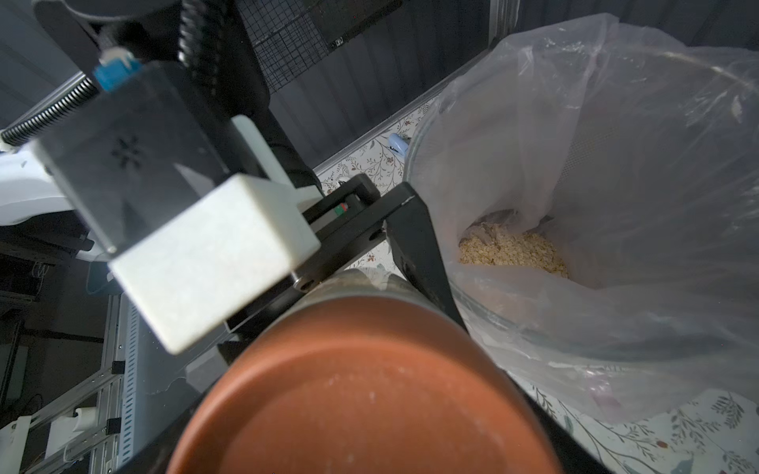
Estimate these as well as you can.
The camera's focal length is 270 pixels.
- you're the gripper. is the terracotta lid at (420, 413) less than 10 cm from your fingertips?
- Yes.
